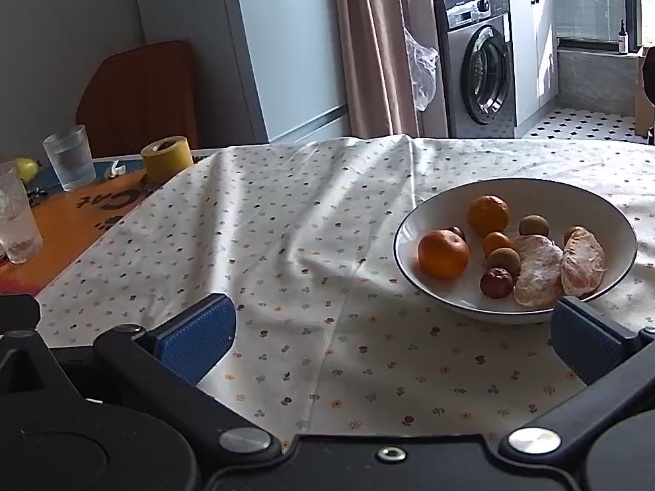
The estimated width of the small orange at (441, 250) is 4.2cm.
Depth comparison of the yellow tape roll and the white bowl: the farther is the yellow tape roll.
